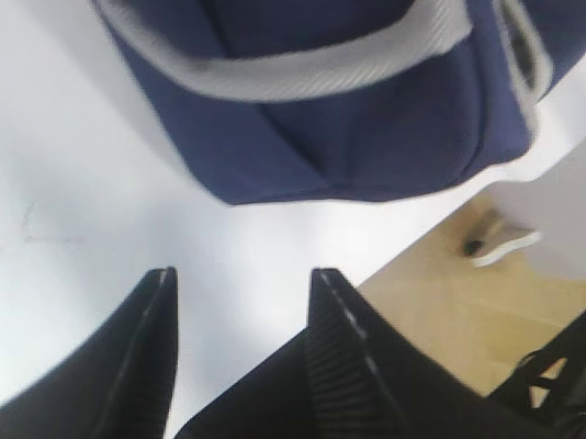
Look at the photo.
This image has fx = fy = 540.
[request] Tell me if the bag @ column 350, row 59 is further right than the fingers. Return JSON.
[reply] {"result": true}
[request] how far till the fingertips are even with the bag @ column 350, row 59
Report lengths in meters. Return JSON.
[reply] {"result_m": 0.073}
